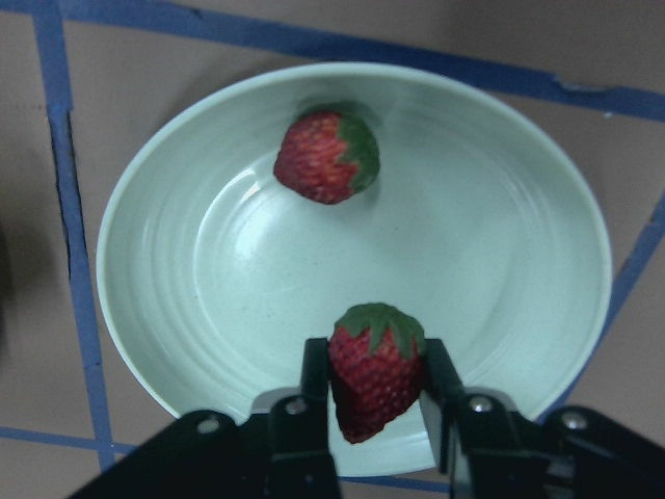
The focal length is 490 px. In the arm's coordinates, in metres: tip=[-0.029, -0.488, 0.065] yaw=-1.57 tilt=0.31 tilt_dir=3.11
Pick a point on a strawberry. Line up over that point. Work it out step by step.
Strawberry: pixel (377, 342)
Going straight down, the gripper lands at: (376, 365)
Offset right in the picture ≈ -0.001 m
Offset up in the picture ≈ 0.027 m
Picture right, in the arm's axes = (cos(yaw), sin(yaw)) = (cos(-1.57), sin(-1.57)) = (0.001, -1.000)
Picture up, in the arm's axes = (-sin(yaw), cos(yaw)) = (1.000, 0.001)
Move = offset right × picture right + offset up × picture up = -0.001 × (0.001, -1.000) + 0.027 × (1.000, 0.001) = (0.027, 0.001) m
Target = tip + move = (-0.029, -0.488) + (0.027, 0.001) = (-0.002, -0.487) m
Length of the move = √(0.027² + 0.001²) = 0.027 m
Already lined up (within 0.02 m)? 0.027 ≥ 0.02, so no
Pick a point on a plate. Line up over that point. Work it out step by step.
Plate: pixel (476, 234)
Going straight down, the gripper lands at: (376, 365)
Offset right in the picture ≈ 0.042 m
Offset up in the picture ≈ 0.019 m
Picture right, in the arm's axes = (cos(yaw), sin(yaw)) = (cos(-1.57), sin(-1.57)) = (0.001, -1.000)
Picture up, in the arm's axes = (-sin(yaw), cos(yaw)) = (1.000, 0.001)
Move = offset right × picture right + offset up × picture up = 0.042 × (0.001, -1.000) + 0.019 × (1.000, 0.001) = (0.019, -0.042) m
Target = tip + move = (-0.029, -0.488) + (0.019, -0.042) = (-0.010, -0.530) m
Length of the move = √(0.019² + (-0.042)²) = 0.046 m
Already lined up (within 0.02 m)? 0.046 ≥ 0.02, so no
